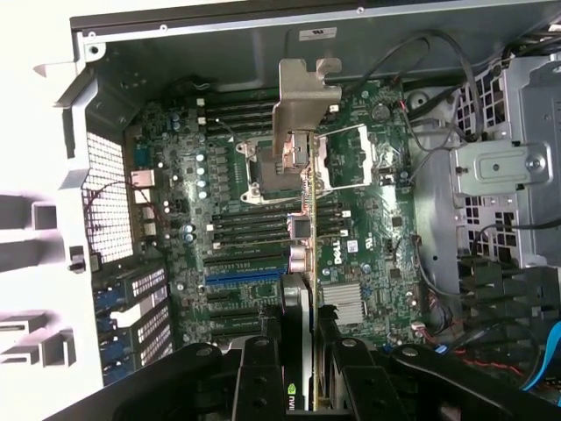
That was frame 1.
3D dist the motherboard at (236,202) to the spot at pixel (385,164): 17.2 cm.
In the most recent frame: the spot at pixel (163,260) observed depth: 38.3 cm.
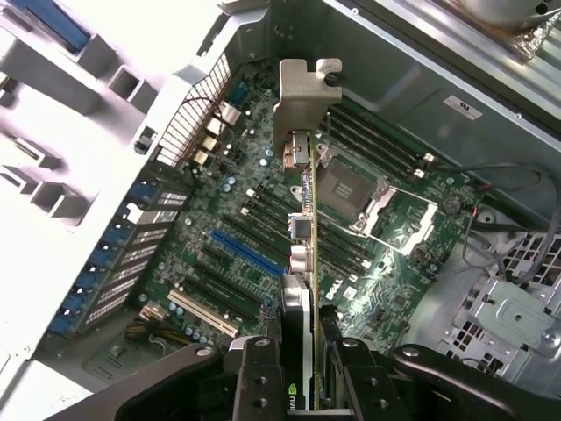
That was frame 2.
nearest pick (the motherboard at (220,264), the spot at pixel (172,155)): The spot at pixel (172,155).
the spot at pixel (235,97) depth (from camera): 37.7 cm.
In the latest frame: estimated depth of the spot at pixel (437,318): 40.6 cm.
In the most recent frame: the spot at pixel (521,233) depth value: 39.7 cm.
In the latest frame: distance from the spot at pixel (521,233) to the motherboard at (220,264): 35.0 cm.
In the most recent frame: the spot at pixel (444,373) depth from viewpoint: 9.3 cm.
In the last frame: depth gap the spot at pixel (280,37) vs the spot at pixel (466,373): 22.7 cm.
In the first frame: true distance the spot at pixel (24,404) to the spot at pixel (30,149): 30.4 cm.
